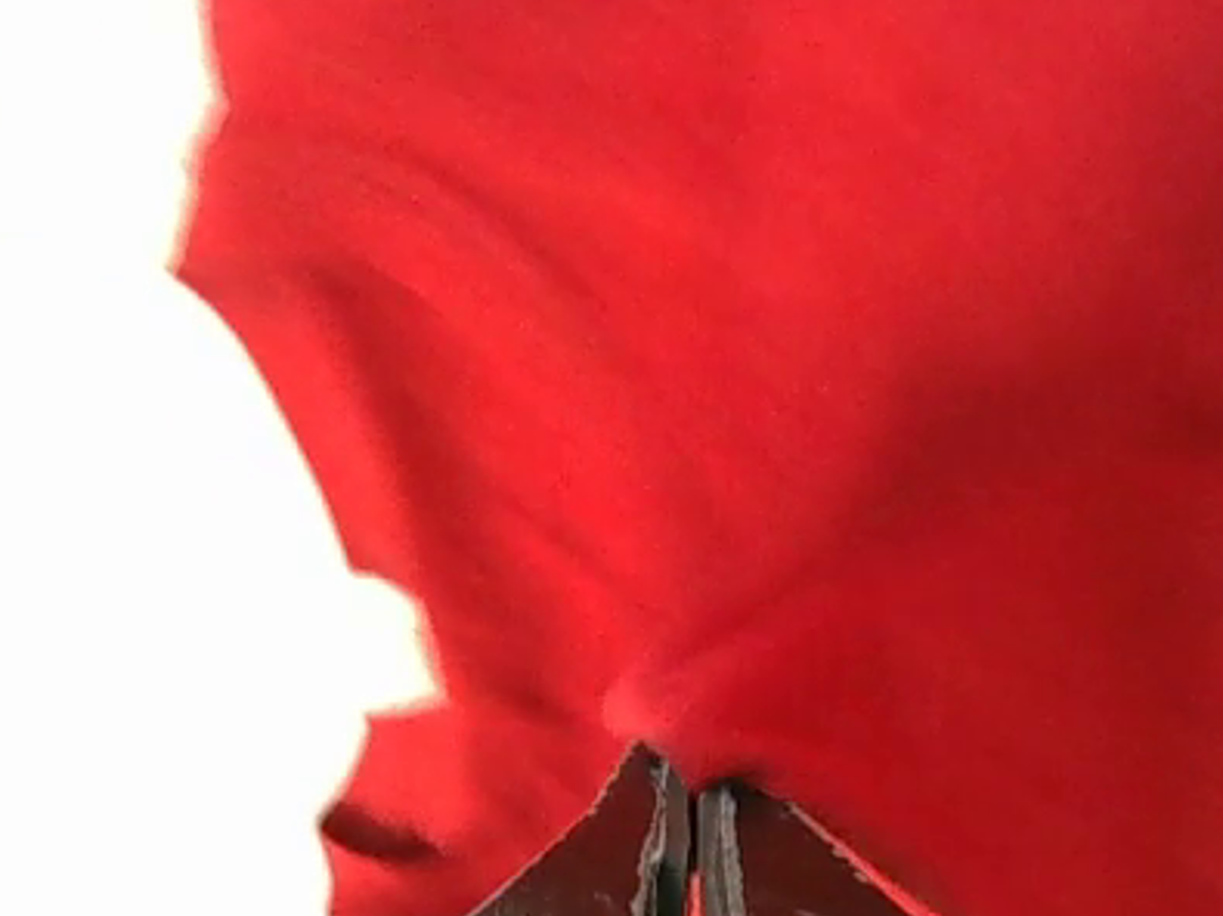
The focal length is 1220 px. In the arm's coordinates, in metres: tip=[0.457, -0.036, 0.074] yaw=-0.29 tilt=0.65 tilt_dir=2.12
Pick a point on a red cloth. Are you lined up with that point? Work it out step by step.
Red cloth: at (942, 456)
Where the gripper would land if lowered straight down: (881, 554)
Error right in the image ~ 0.009 m
Error up in the image ~ 0.018 m
Image right, in the arm's axes = (cos(yaw), sin(yaw)) = (cos(-0.29), sin(-0.29)) = (0.958, -0.286)
Image up, in the arm's axes = (-sin(yaw), cos(yaw)) = (0.286, 0.958)
Move = error right * image right + error up * image up = 0.009 * (0.958, -0.286) + 0.018 * (0.286, 0.958) = (0.014, 0.015) m
New position = tip + move = (0.457, -0.036) + (0.014, 0.015) = (0.471, -0.021) m
Length of the move = sqrt(0.014**2 + 0.015**2) = 0.021 m
Lined up (within 0.02 m)? 0.021 >= 0.02, so no
